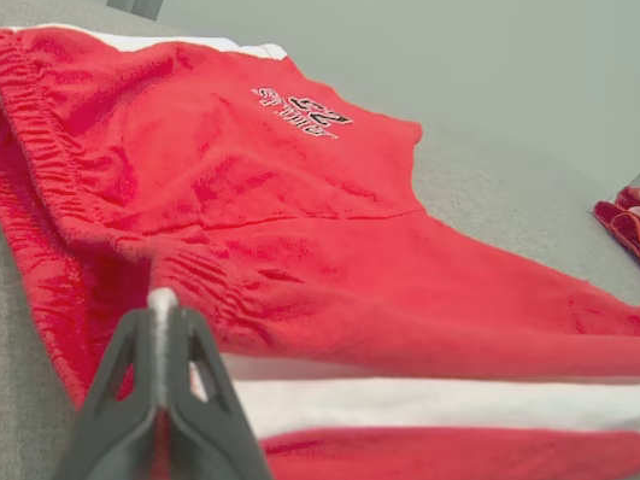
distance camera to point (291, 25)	76.7 cm
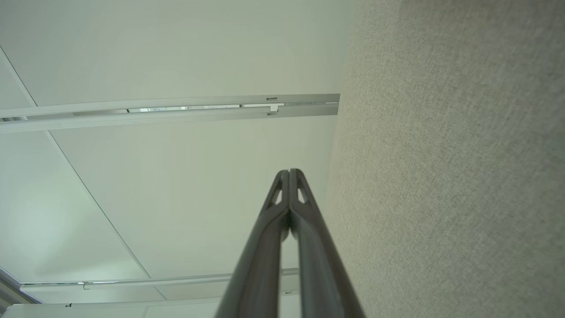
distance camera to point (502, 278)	11.6 cm
